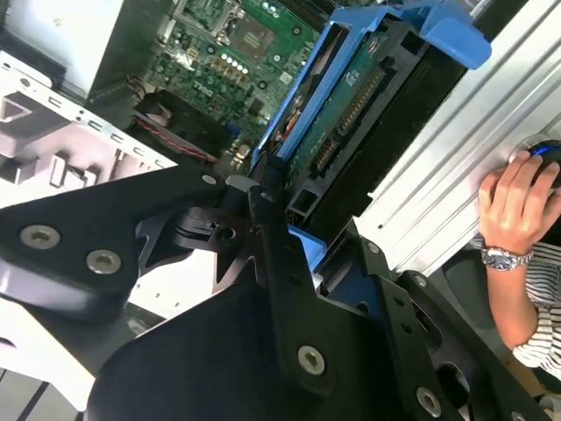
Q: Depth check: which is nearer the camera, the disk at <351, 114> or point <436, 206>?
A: disk at <351, 114>
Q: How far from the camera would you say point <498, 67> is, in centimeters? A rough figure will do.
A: 44
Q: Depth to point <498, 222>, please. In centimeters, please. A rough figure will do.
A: 49
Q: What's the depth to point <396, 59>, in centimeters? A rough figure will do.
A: 11
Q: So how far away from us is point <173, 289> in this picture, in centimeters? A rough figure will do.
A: 65
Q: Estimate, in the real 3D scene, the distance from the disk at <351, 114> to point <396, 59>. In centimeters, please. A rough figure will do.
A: 2
